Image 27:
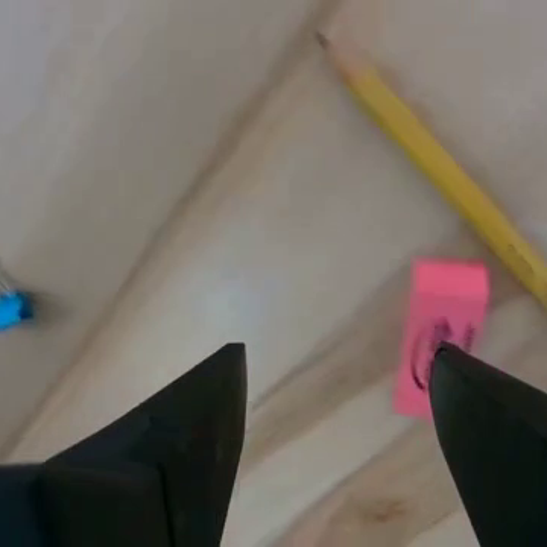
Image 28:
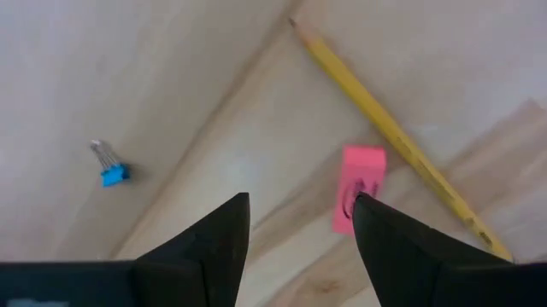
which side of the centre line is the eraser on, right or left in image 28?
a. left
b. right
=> b.
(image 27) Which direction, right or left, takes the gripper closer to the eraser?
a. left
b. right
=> b.
